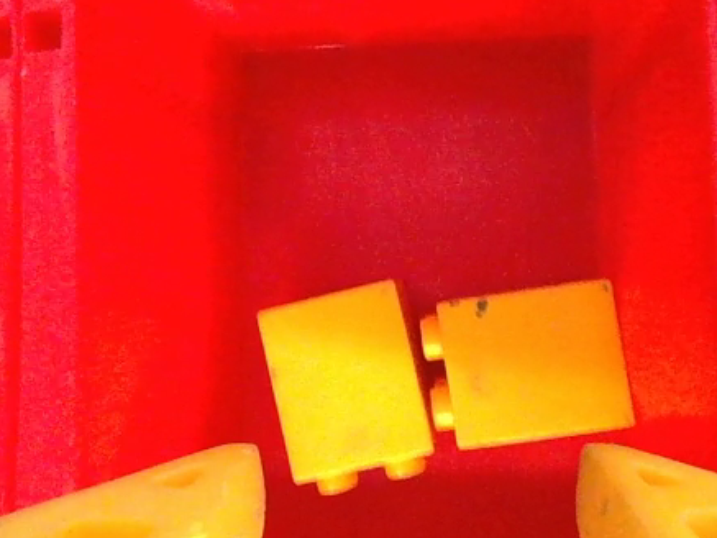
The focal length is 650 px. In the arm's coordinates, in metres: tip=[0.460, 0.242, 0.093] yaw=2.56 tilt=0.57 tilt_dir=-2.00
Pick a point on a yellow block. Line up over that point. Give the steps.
Yellow block: pixel (348, 399)
Going straight down, the gripper lands at: (441, 418)
Error right in the image ≈ -0.020 m
Error up in the image ≈ 0.003 m
Image right, in the arm's axes = (cos(yaw), sin(yaw)) = (cos(2.56), sin(2.56)) = (-0.836, 0.549)
Image up, in the arm's axes = (-sin(yaw), cos(yaw)) = (-0.549, -0.836)
Move = error right × image right + error up × image up = -0.020 × (-0.836, 0.549) + 0.003 × (-0.549, -0.836) = (0.015, -0.013) m
Target = tip + move = (0.460, 0.242) + (0.015, -0.013) = (0.475, 0.229) m
Distance to move = √(0.015² + (-0.013)²) = 0.01985 m
Lined up to begin with (within 0.02 m)? 0.01985 < 0.02, so yes
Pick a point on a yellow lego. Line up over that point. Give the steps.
Yellow lego: pixel (535, 358)
Going straight down, the gripper lands at: (441, 418)
Error right in the image ≈ 0.021 m
Error up in the image ≈ 0.012 m
Image right, in the arm's axes = (cos(yaw), sin(yaw)) = (cos(2.56), sin(2.56)) = (-0.836, 0.549)
Image up, in the arm's axes = (-sin(yaw), cos(yaw)) = (-0.549, -0.836)
Move = error right × image right + error up × image up = 0.021 × (-0.836, 0.549) + 0.012 × (-0.549, -0.836) = (-0.024, 0.001) m
Target = tip + move = (0.460, 0.242) + (-0.024, 0.001) = (0.436, 0.243) m
Distance to move = √((-0.024)² + 0.001²) = 0.024 m
Lined up to begin with (within 0.02 m)? 0.024 ≥ 0.02, so no
